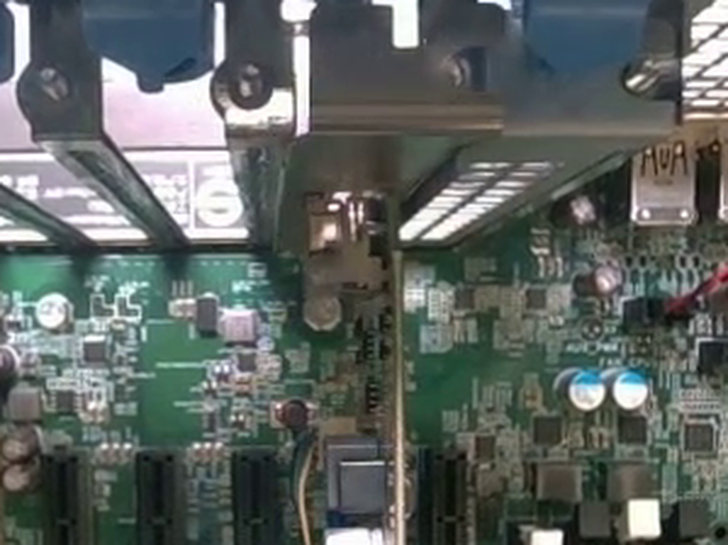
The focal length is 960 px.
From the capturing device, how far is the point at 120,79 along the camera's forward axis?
10.6 centimetres

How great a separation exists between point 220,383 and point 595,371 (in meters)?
0.082

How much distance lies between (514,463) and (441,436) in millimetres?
17

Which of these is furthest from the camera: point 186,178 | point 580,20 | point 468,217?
point 186,178

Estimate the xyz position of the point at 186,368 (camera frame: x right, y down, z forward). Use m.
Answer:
(-0.039, 0.021, 0.206)

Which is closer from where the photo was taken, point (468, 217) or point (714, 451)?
point (468, 217)

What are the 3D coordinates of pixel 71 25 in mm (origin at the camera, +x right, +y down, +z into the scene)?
(-30, -25, 98)

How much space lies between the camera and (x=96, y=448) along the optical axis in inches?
7.97

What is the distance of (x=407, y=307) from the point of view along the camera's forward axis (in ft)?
0.697

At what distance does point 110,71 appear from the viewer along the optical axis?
0.103 metres

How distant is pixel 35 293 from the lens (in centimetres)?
20.4

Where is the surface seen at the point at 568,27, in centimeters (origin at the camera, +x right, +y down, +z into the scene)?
(1.9, -2.3, 9.6)

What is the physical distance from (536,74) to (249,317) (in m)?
0.117

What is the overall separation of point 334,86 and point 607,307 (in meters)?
0.129

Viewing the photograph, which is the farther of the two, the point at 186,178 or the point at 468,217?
the point at 186,178

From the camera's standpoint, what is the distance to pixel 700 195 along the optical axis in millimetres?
208

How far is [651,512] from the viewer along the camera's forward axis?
19.5 centimetres

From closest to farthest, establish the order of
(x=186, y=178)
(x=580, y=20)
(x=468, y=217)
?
(x=580, y=20) → (x=468, y=217) → (x=186, y=178)

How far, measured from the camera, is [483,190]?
14.1 centimetres

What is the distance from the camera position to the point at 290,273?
0.690ft

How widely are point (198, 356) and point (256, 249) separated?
0.027 meters

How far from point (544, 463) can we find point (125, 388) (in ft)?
0.306

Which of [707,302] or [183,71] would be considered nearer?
[183,71]
